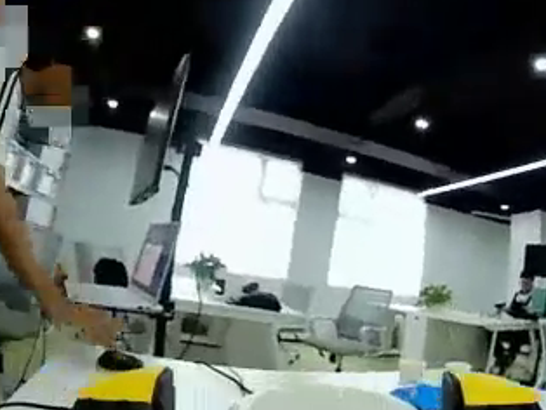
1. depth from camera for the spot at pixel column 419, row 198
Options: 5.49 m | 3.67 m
5.49 m
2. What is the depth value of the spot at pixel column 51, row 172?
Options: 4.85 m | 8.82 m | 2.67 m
2.67 m
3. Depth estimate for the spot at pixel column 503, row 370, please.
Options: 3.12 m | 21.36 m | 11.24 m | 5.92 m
3.12 m
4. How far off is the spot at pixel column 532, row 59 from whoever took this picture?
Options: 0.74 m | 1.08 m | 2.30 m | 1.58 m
2.30 m
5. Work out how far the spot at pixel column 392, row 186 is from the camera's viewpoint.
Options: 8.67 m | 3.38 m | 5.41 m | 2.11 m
5.41 m
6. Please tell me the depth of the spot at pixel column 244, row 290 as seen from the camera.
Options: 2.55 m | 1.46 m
2.55 m
